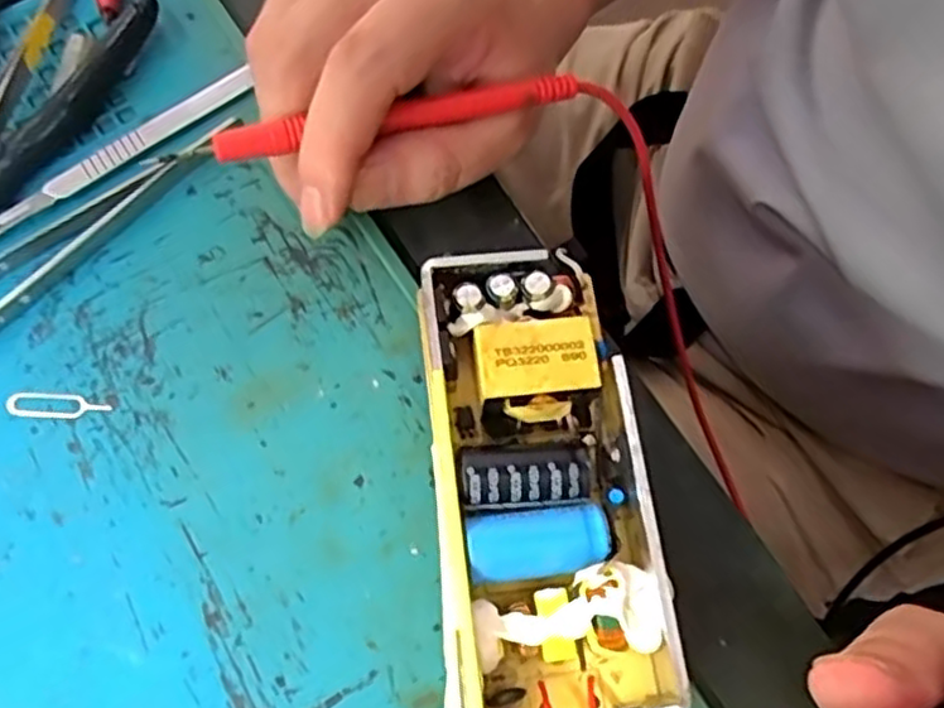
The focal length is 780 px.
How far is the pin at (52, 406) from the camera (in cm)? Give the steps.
Edges: (5, 403), (113, 409)
Actual span: about 3.4 cm
Span in the image = sqrt((113 - 5)^2 + (409 - 403)^2) = 108 px
Depth = focal length * actual span / span in the image = 780 * 3.4 / 108 = 24.6 cm
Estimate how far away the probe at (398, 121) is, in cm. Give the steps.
Edges: (181, 154), (577, 82)
Actual span: about 11.7 cm
Span in the image = sqrt((577 - 181)^2 + (154 - 82)^2) = 402 px
Depth = focal length * actual span / span in the image = 780 * 11.7 / 402 = 22.7 cm
